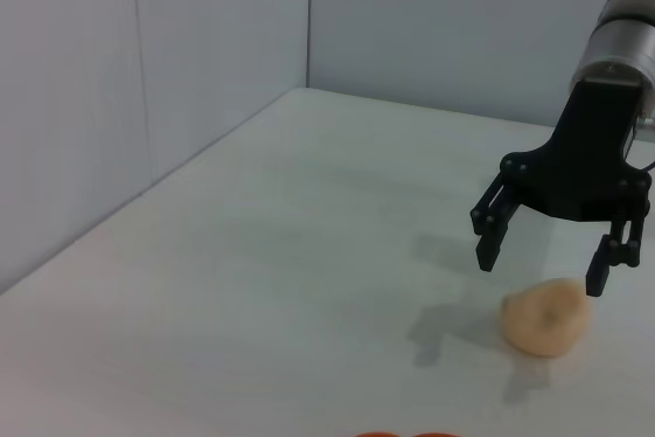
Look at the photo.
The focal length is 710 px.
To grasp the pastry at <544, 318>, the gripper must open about 0.064 m.
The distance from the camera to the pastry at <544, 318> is 0.508 m.
